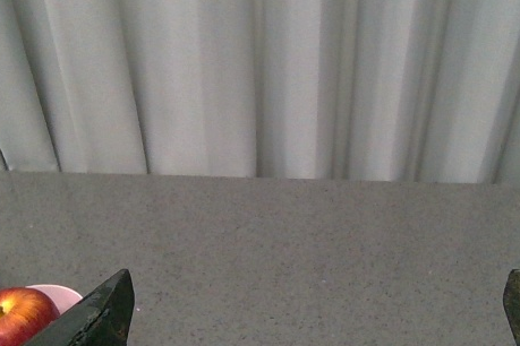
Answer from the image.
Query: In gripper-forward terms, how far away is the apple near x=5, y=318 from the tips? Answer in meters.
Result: 0.172 m
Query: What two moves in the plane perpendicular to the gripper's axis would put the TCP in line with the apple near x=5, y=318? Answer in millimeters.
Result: 219 mm left, then 200 mm down
